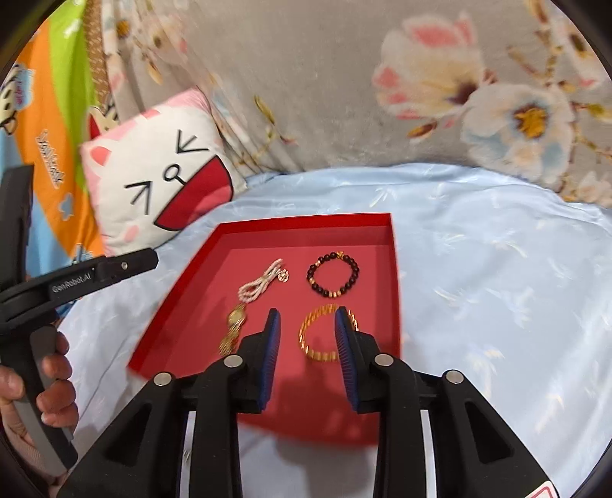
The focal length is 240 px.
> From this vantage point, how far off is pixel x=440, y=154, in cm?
33.1
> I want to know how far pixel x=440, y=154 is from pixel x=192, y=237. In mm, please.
476
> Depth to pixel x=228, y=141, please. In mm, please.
512
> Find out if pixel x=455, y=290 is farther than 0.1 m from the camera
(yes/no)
Yes
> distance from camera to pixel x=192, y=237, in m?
0.417
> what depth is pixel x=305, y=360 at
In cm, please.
20.4
